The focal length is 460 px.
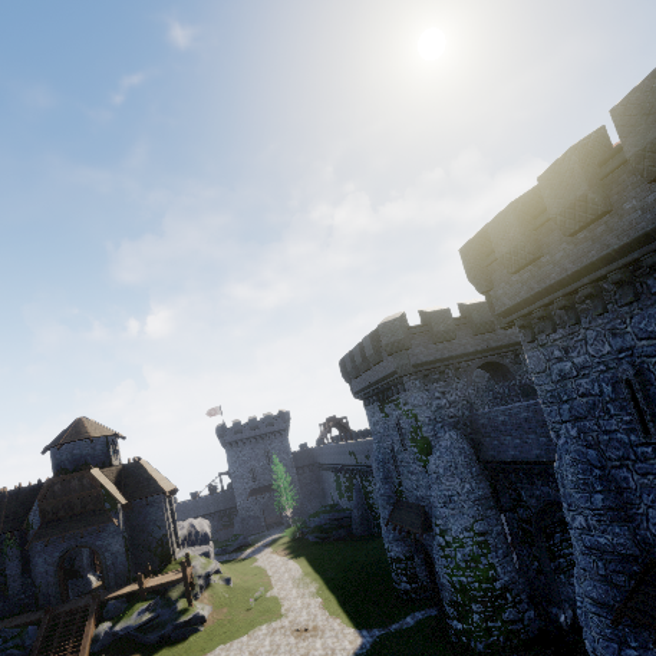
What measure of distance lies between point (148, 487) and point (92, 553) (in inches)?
444

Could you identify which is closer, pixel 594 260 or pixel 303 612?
pixel 594 260

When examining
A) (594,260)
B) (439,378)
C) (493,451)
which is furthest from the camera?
(439,378)

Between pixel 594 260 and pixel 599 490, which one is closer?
pixel 594 260

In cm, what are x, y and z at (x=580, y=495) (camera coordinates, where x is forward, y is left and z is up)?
(1363, -761, -511)

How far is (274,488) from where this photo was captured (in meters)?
63.2

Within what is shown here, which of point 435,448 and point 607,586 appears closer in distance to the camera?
point 607,586

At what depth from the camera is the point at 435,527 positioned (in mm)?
24234

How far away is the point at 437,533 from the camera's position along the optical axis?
24049 mm

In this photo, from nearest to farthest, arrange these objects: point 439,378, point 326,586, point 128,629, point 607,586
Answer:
point 607,586
point 439,378
point 128,629
point 326,586

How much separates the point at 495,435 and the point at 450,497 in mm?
4023

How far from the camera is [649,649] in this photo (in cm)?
1198

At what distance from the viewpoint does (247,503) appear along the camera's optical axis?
69118 mm

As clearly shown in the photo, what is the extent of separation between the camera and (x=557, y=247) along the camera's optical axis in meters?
13.0

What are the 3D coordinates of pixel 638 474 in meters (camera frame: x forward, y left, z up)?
(12.14, -8.29, -3.96)

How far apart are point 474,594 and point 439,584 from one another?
430cm

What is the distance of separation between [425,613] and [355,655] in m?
5.41

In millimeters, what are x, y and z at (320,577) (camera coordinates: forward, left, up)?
(37539, 604, -21172)

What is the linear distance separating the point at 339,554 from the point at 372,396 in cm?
2134

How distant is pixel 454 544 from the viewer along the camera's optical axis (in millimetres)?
22861

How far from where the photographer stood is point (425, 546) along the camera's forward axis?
27.2 meters

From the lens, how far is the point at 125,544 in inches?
1357

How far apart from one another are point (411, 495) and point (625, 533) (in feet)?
55.0
